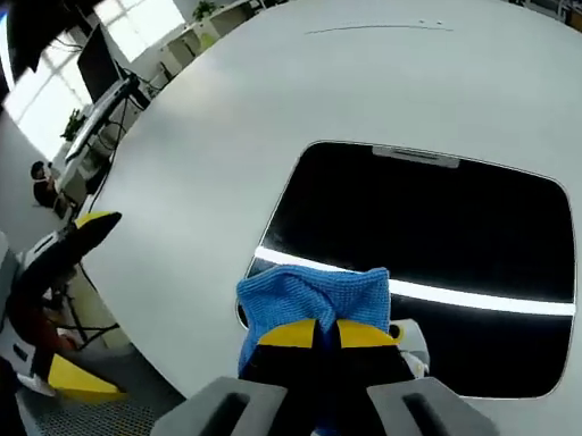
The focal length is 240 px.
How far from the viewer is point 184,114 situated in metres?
0.38

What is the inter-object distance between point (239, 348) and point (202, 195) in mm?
154

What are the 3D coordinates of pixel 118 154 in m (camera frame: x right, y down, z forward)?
(-0.440, -0.155, 0.474)

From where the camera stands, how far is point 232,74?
391 mm

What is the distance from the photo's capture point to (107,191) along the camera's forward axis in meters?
0.39

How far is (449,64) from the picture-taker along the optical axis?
20.6 centimetres

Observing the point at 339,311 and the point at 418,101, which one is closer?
the point at 339,311

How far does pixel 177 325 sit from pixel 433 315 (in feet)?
0.64

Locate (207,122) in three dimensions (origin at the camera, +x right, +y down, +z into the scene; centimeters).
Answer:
(-12.6, -14.0, 31.8)

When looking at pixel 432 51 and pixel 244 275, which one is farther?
pixel 432 51

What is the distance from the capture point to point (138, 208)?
289 mm

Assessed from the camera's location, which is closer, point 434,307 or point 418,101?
point 434,307

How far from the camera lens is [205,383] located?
0.14m

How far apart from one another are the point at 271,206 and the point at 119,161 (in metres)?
0.47

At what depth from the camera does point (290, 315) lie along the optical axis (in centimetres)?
11.8

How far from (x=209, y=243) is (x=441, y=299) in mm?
183

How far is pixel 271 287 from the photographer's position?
0.12m

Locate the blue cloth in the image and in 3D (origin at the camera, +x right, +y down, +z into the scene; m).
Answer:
(312, 298), at (0.010, 0.039, 0.111)
